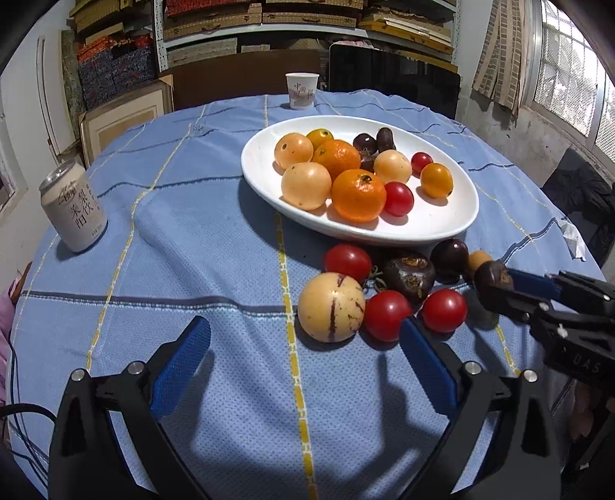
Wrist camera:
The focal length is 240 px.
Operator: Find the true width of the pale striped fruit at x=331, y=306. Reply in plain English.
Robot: The width of the pale striped fruit at x=331, y=306 is 0.038 metres.
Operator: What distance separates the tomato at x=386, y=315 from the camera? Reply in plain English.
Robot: The tomato at x=386, y=315 appears at a camera distance of 0.126 metres.
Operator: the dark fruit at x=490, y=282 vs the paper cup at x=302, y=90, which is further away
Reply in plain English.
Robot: Of the dark fruit at x=490, y=282 and the paper cup at x=302, y=90, the more distant from the viewpoint is the paper cup.
